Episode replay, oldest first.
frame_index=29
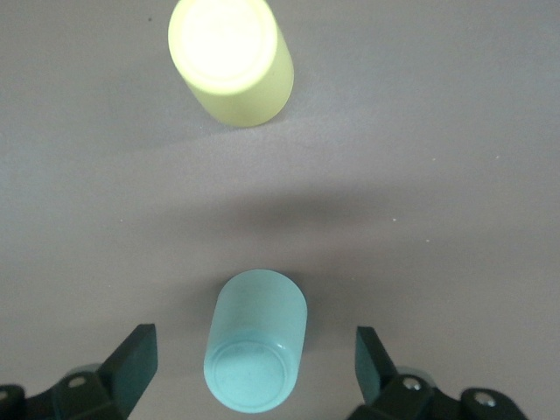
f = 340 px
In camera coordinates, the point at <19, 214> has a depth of 0.27 metres.
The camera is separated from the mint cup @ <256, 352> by 0.19 metres.
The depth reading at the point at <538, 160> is 0.26 metres.
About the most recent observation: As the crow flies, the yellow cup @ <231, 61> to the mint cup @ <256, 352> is 0.16 metres.
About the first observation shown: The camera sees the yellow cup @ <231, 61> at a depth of 0.17 metres.
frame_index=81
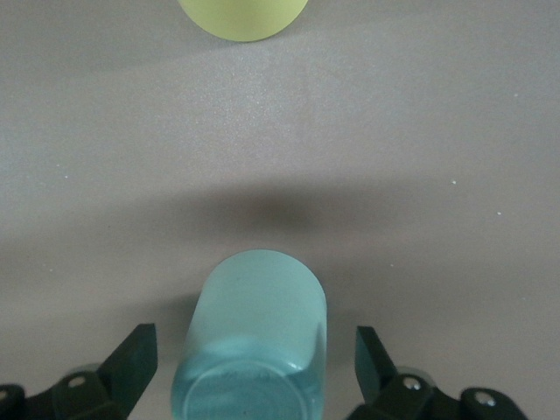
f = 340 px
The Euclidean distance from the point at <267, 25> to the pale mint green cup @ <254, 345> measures 0.15 metres.
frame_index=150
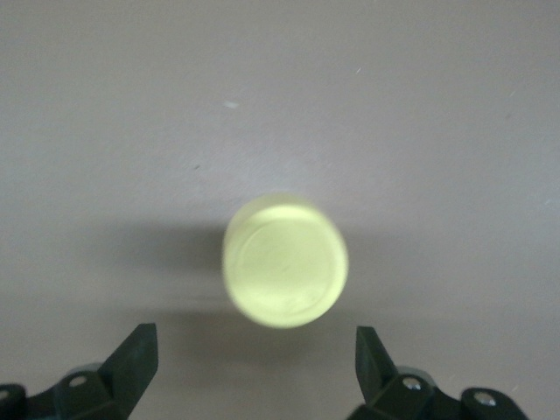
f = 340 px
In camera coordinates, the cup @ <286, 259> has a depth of 0.15 metres.
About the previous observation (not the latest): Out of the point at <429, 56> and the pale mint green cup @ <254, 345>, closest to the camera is the pale mint green cup @ <254, 345>.
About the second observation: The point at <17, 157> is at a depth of 0.19 metres.
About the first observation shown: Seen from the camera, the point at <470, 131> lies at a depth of 0.25 metres.
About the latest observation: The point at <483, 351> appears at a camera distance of 0.24 metres.
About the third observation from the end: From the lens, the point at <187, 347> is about 0.28 metres away.
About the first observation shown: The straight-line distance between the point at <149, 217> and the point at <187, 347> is 0.11 metres.
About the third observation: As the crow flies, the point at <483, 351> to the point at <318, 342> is 0.12 metres.
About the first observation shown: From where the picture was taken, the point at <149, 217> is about 0.27 metres away.
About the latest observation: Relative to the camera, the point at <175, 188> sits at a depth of 0.23 metres.
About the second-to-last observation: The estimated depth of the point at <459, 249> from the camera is 0.19 metres.
